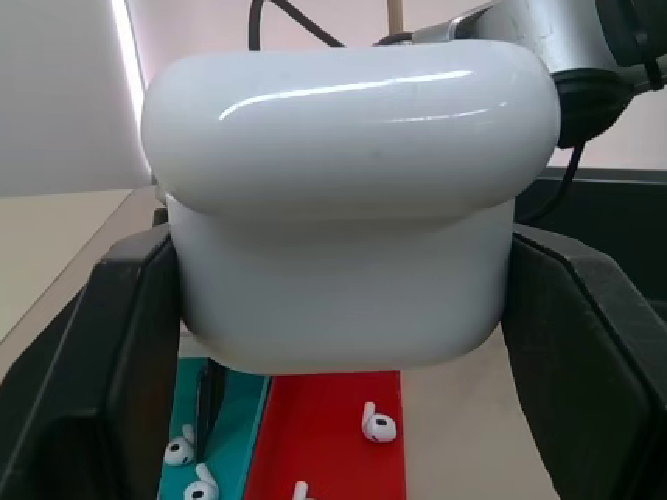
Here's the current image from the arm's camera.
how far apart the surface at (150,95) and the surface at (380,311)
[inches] 2
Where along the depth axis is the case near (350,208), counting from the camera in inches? 3
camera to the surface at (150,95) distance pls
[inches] 3
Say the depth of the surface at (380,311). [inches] 4
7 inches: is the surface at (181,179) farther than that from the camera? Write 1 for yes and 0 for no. 0
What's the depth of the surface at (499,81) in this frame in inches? 3
